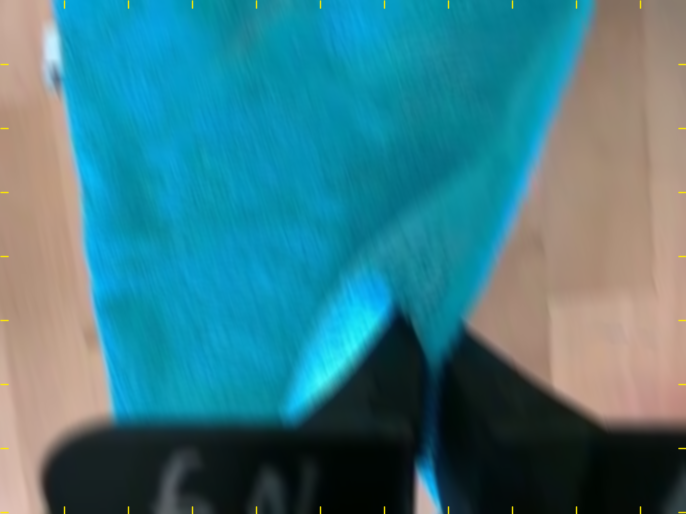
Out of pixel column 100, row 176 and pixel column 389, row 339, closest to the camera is pixel column 389, row 339.
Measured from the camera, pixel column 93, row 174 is 234 mm away.
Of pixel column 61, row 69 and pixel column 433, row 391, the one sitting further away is pixel column 61, row 69.
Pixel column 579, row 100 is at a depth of 200 mm.
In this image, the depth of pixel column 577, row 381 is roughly 211 mm.
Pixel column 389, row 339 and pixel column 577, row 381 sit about 164 mm from each other.
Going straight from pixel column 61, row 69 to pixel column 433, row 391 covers 244 mm.
